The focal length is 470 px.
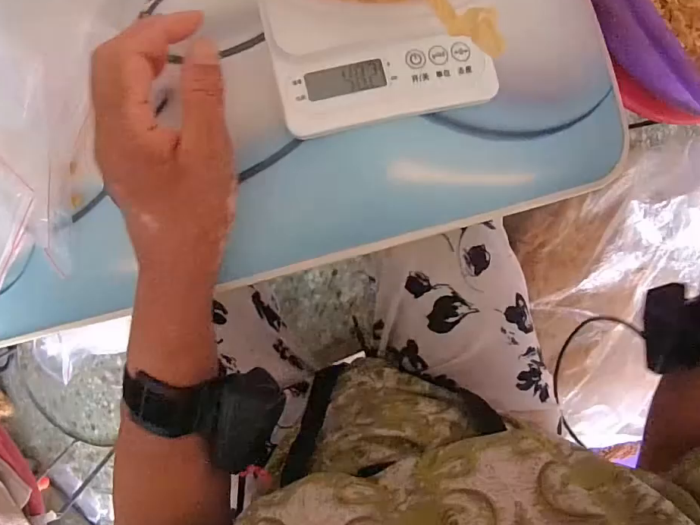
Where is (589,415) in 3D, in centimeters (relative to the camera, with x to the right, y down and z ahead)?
(28.4, 18.3, 48.1)

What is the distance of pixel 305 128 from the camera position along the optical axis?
0.862 ft

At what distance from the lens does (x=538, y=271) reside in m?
0.470

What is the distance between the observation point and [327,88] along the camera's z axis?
0.857 feet

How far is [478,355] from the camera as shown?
14.68 inches

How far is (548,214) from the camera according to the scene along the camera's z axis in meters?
0.455

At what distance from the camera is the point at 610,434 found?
477 millimetres

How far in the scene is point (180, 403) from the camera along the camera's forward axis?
9.74 inches

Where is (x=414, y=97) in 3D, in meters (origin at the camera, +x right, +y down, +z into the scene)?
(0.039, -0.098, 0.266)

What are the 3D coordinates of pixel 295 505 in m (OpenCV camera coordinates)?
(-0.031, 0.144, 0.249)

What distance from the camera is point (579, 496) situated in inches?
8.28

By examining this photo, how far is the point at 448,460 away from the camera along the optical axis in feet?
0.874

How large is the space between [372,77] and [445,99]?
46 millimetres
